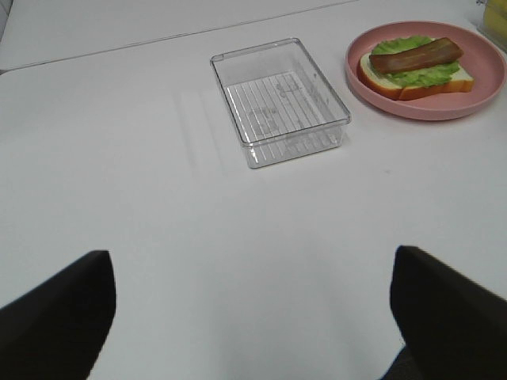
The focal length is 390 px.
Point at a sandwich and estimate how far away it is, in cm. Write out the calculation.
Pixel: (416, 66)
Opposite edges: (358, 75), (458, 61)
Size in the image = sqrt((458 - 358)^2 + (75 - 61)^2) = 101 px
True size ≈ 13.4 cm
Depth = focal length * true size / size in the image = 390 * 13.4 / 101 = 51.7 cm
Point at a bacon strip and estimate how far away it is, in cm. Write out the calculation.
Pixel: (440, 51)
Opposite edges: (374, 67), (459, 47)
Size in the image = sqrt((459 - 374)^2 + (67 - 47)^2) = 87 px
True size ≈ 12.3 cm
Depth = focal length * true size / size in the image = 390 * 12.3 / 87 = 55.1 cm
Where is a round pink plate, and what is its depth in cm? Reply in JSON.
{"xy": [481, 59], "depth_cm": 55.9}
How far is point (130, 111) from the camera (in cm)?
56.2
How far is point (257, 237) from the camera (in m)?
0.41
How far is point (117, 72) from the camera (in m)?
0.63
